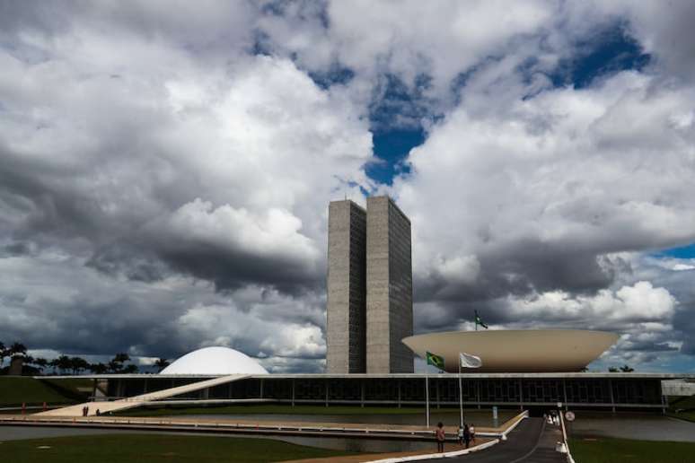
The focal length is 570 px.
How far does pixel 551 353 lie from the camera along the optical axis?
3132 inches

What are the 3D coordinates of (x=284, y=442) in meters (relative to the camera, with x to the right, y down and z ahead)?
(-3.59, 11.98, 32.06)

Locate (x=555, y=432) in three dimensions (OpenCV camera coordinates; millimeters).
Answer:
(14070, 13645, 38312)

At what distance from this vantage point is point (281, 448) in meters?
29.0

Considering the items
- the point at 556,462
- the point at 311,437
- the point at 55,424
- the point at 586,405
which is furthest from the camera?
the point at 586,405

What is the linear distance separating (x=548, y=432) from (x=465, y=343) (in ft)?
131

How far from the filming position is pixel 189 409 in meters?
68.2

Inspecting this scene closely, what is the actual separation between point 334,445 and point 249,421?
16.7 meters

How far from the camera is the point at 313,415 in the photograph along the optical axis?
190 feet

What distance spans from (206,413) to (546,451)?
4232 centimetres

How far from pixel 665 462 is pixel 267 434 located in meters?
23.8

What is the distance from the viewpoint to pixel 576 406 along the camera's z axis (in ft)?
254

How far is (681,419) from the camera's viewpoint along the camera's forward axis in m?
58.1

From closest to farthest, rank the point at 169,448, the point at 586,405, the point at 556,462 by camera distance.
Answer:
the point at 556,462
the point at 169,448
the point at 586,405

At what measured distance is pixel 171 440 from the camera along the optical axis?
32.8 meters

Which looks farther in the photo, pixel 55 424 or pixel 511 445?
pixel 55 424

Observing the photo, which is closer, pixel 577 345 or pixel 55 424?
pixel 55 424

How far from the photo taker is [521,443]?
104 ft

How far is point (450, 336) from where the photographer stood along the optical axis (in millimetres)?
79938

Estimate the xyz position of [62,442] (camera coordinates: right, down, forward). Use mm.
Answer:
(-15189, 11266, 30156)

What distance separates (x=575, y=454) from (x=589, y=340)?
190 feet

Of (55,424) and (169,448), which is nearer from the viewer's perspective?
(169,448)

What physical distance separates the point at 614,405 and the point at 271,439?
57689 mm
